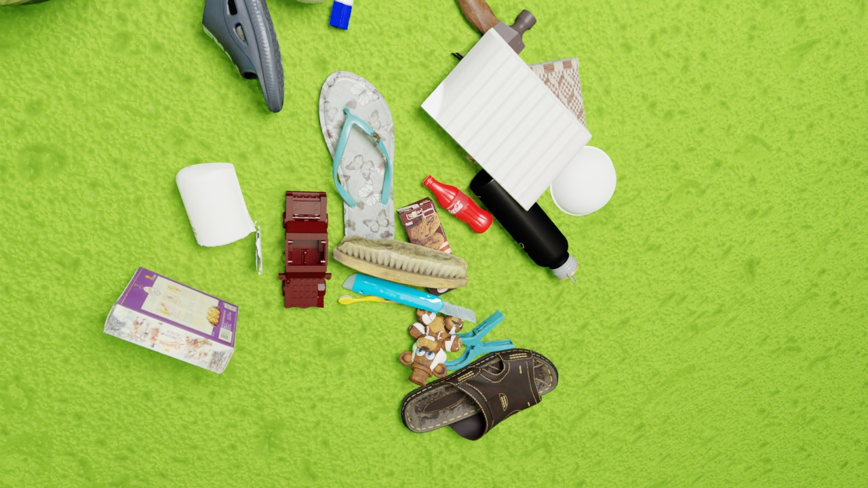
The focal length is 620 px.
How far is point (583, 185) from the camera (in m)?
0.931
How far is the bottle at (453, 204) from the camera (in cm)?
91.1
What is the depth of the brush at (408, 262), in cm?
87.6
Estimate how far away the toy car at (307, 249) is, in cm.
86.7
